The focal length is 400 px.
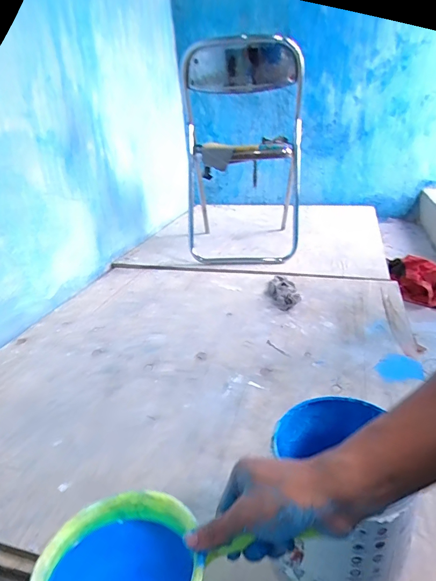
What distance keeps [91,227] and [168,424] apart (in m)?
0.869

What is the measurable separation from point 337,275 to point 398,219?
860mm

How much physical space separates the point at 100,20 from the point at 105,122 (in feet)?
1.090

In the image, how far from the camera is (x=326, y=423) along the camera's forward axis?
55.6cm

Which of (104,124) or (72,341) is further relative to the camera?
(104,124)

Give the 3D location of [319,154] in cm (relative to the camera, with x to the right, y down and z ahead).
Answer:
(52.8, -70.7, 205.4)

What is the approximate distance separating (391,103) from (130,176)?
1298 mm

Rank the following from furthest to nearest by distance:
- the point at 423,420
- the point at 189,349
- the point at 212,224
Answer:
the point at 212,224 > the point at 189,349 > the point at 423,420

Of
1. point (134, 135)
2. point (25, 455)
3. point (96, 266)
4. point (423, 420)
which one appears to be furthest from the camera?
point (134, 135)

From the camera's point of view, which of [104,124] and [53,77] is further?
[104,124]

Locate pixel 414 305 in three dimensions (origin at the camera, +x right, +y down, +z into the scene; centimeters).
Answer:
(64.4, 5.0, 129.7)

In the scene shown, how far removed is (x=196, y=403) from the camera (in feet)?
2.690

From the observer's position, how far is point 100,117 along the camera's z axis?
1.423 meters

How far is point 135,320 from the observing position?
3.763 ft

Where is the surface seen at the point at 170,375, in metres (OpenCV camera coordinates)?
(-0.110, 0.195, 0.912)

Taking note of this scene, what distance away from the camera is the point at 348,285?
125.6 centimetres

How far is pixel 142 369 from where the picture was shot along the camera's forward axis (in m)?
0.939

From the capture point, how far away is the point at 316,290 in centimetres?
123.2

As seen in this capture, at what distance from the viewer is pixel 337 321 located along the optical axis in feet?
3.557

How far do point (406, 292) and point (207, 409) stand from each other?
2.856 feet

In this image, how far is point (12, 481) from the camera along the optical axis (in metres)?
0.677

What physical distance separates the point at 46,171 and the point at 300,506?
1.158m
